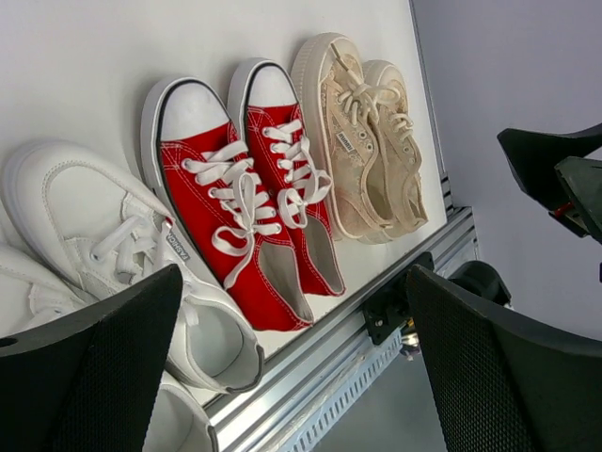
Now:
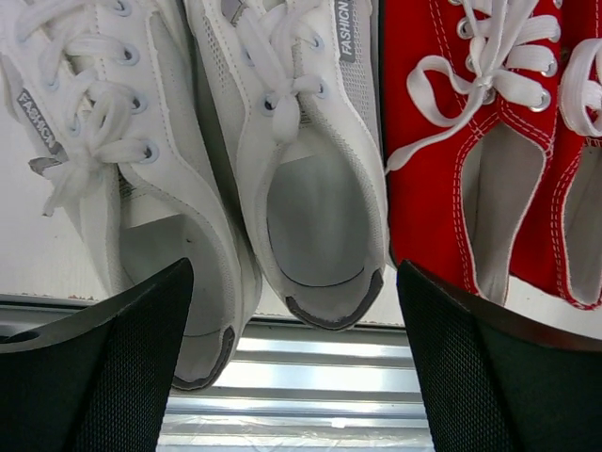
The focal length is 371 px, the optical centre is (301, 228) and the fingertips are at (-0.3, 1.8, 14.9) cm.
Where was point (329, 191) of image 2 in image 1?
[205, 318]
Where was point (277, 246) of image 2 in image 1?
[200, 363]
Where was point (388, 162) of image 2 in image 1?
[224, 284]
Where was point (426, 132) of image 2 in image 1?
[235, 261]
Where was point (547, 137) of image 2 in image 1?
[289, 241]
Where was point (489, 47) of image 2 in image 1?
[244, 216]
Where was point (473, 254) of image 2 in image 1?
[288, 303]
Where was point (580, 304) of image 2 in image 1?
[338, 294]
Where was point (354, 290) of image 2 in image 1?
[250, 360]
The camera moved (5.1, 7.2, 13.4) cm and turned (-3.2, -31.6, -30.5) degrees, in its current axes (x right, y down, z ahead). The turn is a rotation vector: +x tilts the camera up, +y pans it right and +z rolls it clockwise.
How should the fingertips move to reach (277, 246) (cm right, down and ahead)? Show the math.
Match in image 1: (200, 363)
Lens distortion: small
With the camera's turn undone = (200, 363) rotated by (3.2, 31.6, 30.5) degrees = (353, 322)
Disparity in x = 353 − 277 = 76 px
Pixels from centre = 353 − 301 = 52 px
Depth = (focal length × move right − pixels from centre × move ahead) ÷ disparity = (371 × 5.1 − 52 × 13.4) ÷ 76 = (1892.1 − 696.8) ÷ 76 = 1195.3 ÷ 76 = 15.7 cm
Right of the camera = (x − centre x) × depth ÷ focal length = (277 − 301) × 15.7 ÷ 371 = -1.0 cm
Down from the camera = (y − centre y) × depth ÷ focal length = (246 − 228) × 15.7 ÷ 371 = 0.8 cm
Offset = (right, down, depth) − fingertips = (-1.0, 0.8, 15.7) − (-0.3, 1.8, 14.9) = (-0.7, -1.0, 0.8) cm
Is that point where the fingertips would close? maybe
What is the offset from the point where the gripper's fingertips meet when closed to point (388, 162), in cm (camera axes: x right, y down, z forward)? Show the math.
Match in image 1: (224, 284)
Lens distortion: small
With the camera's turn undone = (224, 284) rotated by (3.2, 31.6, 30.5) degrees = (412, 272)
Disparity in y = 272 − 162 = 110 px
Pixels from centre = 272 − 228 = 44 px
Depth = (focal length × move down − pixels from centre × move ahead) ÷ disparity = (371 × 7.2 − 44 × 13.4) ÷ 110 = (2671.2 − 589.6) ÷ 110 = 2081.6 ÷ 110 = 18.9 cm
Right of the camera = (x − centre x) × depth ÷ focal length = (388 − 301) × 18.9 ÷ 371 = 4.4 cm
Down from the camera = (y − centre y) × depth ÷ focal length = (162 − 228) × 18.9 ÷ 371 = -3.4 cm
Offset = (right, down, depth) − fingertips = (4.4, -3.4, 18.9) − (-0.3, 1.8, 14.9) = (4.7, -5.2, 4.0) cm
Is that point where the fingertips would close? no
